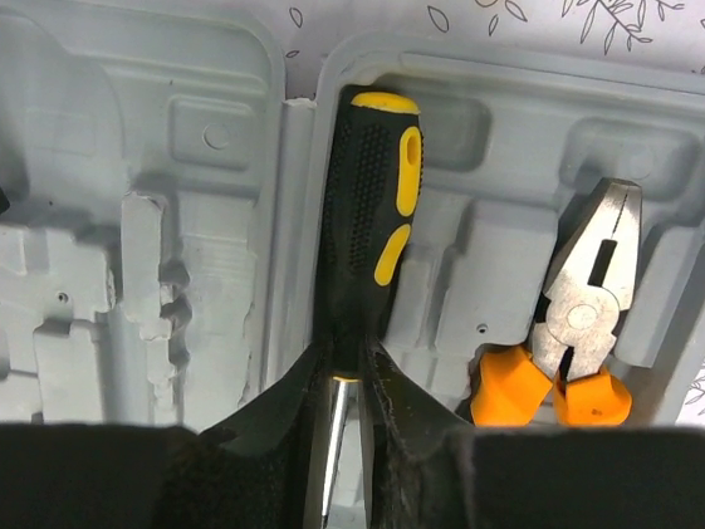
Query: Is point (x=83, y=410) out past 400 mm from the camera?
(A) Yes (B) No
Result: B
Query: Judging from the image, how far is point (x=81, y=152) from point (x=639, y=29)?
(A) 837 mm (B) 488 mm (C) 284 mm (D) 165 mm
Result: D
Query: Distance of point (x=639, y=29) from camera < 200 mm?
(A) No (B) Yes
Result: B
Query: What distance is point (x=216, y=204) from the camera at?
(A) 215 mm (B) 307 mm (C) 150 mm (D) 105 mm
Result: C
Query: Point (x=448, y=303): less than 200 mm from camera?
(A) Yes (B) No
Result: A
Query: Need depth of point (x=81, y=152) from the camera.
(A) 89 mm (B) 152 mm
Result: B
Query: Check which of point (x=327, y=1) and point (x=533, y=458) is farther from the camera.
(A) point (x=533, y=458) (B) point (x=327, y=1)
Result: B
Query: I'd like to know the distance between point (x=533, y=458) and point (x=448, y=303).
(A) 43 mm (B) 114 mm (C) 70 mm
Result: B
